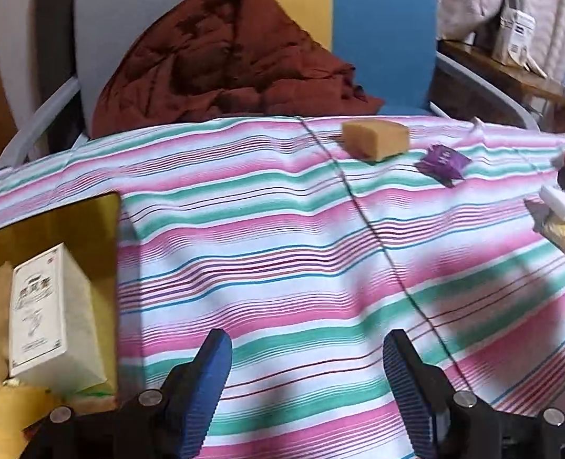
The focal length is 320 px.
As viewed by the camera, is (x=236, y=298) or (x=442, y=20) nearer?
(x=236, y=298)

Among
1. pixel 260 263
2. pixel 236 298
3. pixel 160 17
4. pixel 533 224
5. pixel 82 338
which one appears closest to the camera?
pixel 82 338

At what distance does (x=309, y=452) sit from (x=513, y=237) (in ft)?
0.958

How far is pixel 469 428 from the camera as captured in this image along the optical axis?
0.184 ft

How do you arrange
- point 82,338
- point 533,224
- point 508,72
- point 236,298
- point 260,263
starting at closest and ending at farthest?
point 82,338 < point 236,298 < point 260,263 < point 533,224 < point 508,72

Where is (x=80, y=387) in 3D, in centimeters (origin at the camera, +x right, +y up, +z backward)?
(-13.7, -10.1, -16.4)

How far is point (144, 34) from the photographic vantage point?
0.675 meters

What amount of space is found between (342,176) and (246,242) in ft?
0.428

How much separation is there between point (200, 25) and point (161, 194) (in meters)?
0.631

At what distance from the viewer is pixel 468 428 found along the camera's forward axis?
56mm

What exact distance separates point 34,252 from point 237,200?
0.702ft

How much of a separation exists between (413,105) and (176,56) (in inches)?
29.55

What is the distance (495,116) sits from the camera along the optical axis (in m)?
0.743

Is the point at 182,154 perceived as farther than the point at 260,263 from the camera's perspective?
Yes

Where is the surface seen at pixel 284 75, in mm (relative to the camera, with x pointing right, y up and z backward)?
(-1, 347, -670)

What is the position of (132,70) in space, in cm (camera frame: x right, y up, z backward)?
(-39.8, 42.0, -71.0)

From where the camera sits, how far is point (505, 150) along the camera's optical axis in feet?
1.380

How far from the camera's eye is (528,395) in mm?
161

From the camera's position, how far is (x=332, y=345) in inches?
8.06

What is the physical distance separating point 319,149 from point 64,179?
330mm

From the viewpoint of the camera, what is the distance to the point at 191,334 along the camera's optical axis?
0.209 metres

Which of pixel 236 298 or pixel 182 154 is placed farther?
pixel 182 154

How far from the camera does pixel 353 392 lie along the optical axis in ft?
0.594
